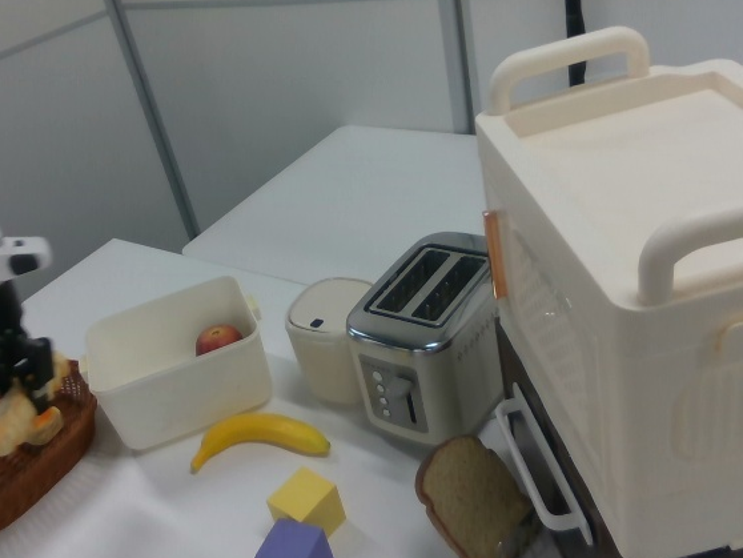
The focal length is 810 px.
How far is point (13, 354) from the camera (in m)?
0.97
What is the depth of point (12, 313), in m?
0.95
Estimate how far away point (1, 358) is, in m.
0.97
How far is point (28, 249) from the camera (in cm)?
93.2
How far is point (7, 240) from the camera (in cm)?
95.3
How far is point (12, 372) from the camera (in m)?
0.97
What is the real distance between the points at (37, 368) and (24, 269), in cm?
11.9
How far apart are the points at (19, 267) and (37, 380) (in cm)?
14.0
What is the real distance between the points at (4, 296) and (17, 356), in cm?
7.7
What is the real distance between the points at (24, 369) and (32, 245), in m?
0.15
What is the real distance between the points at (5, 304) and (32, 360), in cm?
7.3
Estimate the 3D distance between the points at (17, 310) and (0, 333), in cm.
3.3
